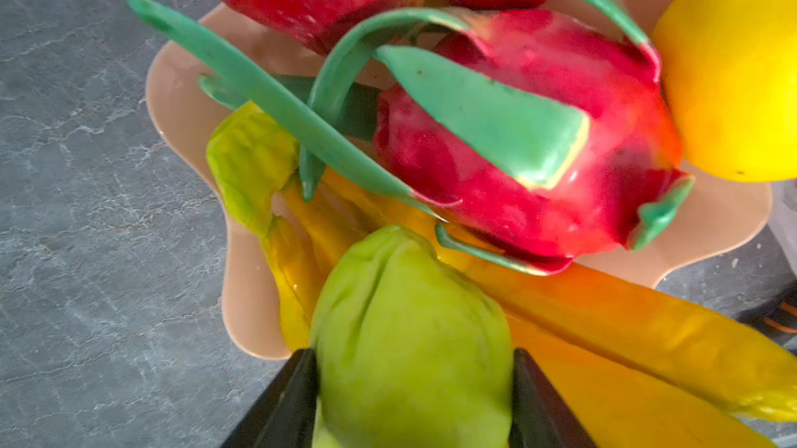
Query: In this shot, which object is farther from the gripper's fingertips, the lemon at [770, 49] or the pink dragon fruit at [544, 162]?
Result: the lemon
Query: In the photo, is the lemon at [770, 49] right or left of the peach-coloured wavy plate at [186, 110]?
Result: right
